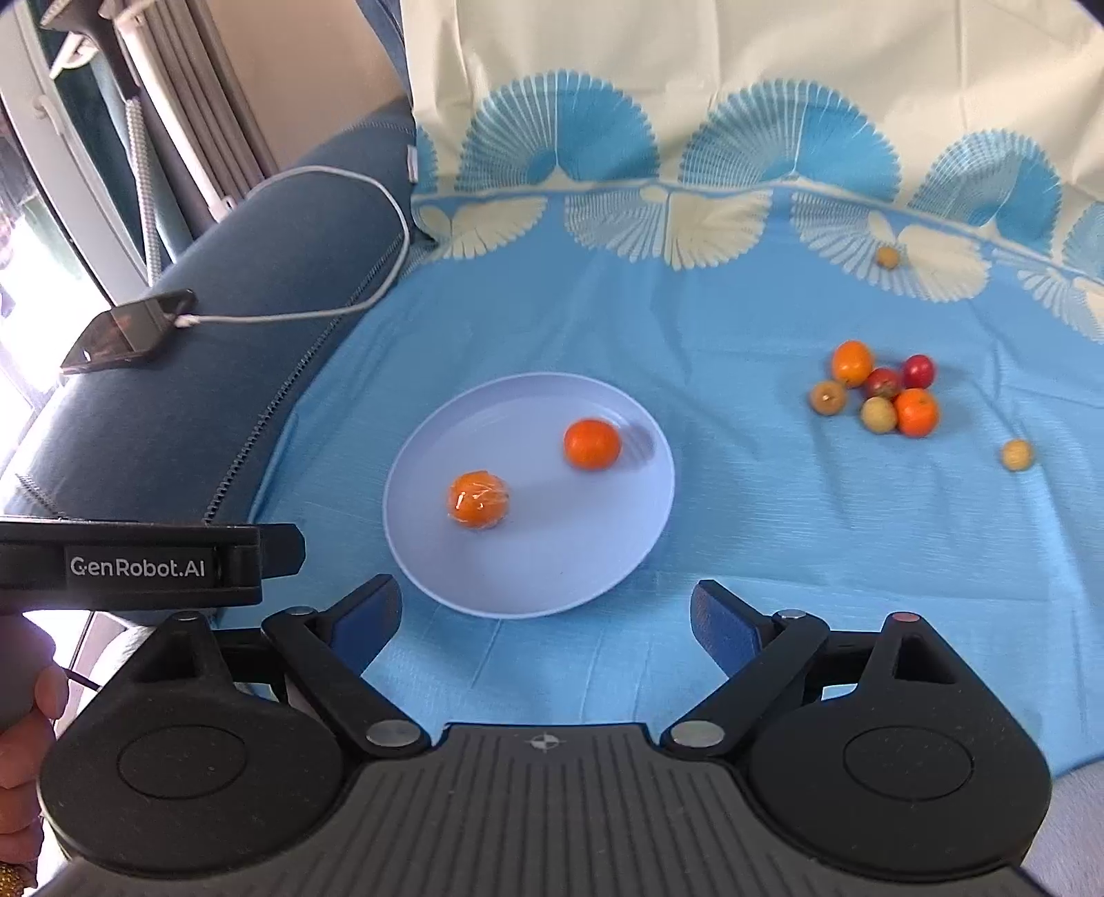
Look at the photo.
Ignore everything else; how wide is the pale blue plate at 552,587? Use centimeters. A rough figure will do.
Probably around 19 centimeters.
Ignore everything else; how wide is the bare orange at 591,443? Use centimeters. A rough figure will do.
Probably around 4 centimeters.
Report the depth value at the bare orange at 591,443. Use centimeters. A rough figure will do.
34 centimeters, roughly.
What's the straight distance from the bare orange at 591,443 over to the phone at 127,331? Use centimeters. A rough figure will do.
~39 centimeters
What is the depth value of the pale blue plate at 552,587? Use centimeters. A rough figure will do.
Its depth is about 31 centimeters.
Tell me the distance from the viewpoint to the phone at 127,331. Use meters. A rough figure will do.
Approximately 0.31 meters.
